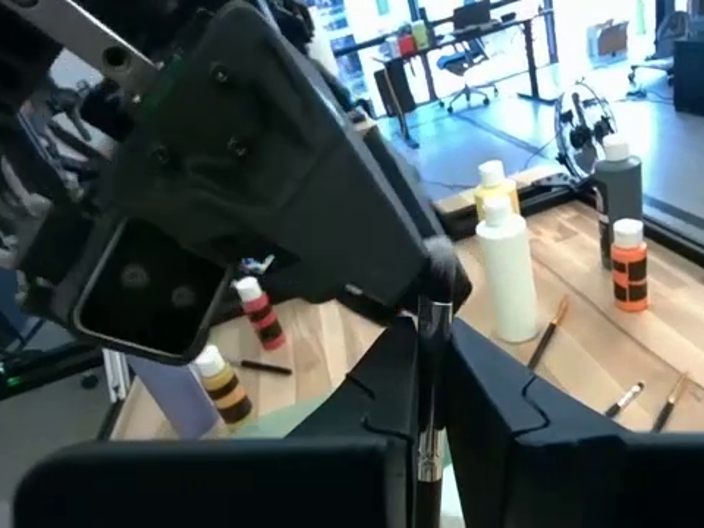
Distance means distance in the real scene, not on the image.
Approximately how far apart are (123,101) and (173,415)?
18.83 inches

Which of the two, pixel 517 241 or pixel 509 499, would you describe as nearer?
pixel 509 499

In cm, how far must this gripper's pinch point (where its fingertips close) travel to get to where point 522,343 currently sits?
43.9

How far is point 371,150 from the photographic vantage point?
13.5cm

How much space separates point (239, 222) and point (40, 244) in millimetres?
66

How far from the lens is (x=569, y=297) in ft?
1.801

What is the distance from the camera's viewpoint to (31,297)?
0.149 meters

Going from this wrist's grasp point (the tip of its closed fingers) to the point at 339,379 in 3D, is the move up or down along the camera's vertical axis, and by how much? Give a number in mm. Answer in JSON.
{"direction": "down", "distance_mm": 115}

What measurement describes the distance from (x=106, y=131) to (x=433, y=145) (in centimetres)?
413.0

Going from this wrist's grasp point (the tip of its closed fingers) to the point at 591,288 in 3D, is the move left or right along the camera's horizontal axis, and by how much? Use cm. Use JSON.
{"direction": "right", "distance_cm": 27.0}

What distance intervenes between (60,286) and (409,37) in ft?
14.716

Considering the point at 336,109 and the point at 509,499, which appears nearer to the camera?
the point at 509,499

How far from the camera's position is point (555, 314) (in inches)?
20.92

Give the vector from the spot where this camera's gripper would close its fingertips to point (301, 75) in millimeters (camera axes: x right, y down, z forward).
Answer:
(-31, -60, 0)

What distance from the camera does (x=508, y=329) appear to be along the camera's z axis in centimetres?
51.1

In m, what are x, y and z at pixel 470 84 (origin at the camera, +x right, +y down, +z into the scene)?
(1.192, -1.807, 4.680)

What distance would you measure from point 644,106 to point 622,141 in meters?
3.796

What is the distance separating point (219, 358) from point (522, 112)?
14.007 ft

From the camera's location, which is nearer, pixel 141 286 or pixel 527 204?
pixel 141 286

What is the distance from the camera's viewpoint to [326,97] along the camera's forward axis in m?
0.110

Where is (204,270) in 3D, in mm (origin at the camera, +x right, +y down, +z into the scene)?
(-44, 2, 147)

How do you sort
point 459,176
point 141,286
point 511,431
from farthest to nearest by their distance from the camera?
point 459,176
point 141,286
point 511,431

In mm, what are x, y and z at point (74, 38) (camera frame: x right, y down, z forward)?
(-62, -51, 111)

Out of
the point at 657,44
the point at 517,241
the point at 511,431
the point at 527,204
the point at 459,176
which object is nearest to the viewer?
the point at 511,431

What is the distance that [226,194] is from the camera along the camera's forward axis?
11.6 cm

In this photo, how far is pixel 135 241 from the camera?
141mm

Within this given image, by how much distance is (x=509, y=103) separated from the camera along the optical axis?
459.0 cm
